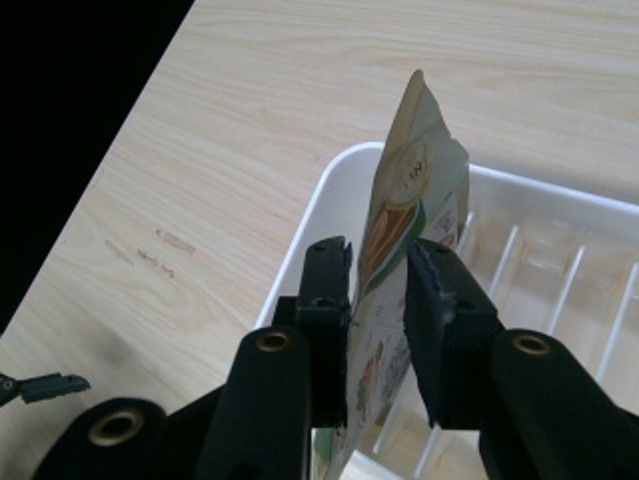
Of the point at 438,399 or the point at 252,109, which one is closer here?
the point at 438,399

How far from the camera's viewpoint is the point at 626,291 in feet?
0.57

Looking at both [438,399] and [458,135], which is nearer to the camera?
[438,399]

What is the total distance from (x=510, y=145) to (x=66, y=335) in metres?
0.39

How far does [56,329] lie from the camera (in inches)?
15.68

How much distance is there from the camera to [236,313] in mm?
322

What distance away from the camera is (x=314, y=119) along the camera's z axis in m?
0.34

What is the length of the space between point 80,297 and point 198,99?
208mm

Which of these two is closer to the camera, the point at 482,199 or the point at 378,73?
the point at 482,199

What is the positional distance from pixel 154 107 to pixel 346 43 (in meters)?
0.20

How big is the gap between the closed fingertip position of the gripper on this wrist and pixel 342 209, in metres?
0.12

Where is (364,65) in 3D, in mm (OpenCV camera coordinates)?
(35, -134, 331)

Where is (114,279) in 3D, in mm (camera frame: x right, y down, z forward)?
(-179, 34, 384)

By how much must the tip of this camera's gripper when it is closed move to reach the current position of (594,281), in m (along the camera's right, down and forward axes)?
(0.133, 0.015, 0.112)

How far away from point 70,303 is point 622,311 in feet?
1.37

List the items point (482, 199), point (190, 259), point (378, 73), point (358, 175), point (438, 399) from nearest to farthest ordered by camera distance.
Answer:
point (438, 399), point (482, 199), point (358, 175), point (378, 73), point (190, 259)

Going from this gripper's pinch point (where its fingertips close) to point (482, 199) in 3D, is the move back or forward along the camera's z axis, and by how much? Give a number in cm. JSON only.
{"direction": "forward", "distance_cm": 8.8}

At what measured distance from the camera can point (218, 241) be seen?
34.6cm

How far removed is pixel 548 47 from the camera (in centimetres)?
27.4

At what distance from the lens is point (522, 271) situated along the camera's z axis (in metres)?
0.24

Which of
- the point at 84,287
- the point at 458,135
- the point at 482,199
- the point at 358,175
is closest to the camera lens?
the point at 482,199

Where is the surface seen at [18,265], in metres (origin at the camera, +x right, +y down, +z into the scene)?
(-0.357, 0.030, 0.524)

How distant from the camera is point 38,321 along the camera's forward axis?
0.41m

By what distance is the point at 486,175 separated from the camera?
0.591 feet

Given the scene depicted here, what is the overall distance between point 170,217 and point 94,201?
0.10m

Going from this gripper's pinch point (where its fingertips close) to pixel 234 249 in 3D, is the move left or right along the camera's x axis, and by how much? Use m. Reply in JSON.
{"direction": "left", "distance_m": 0.077}
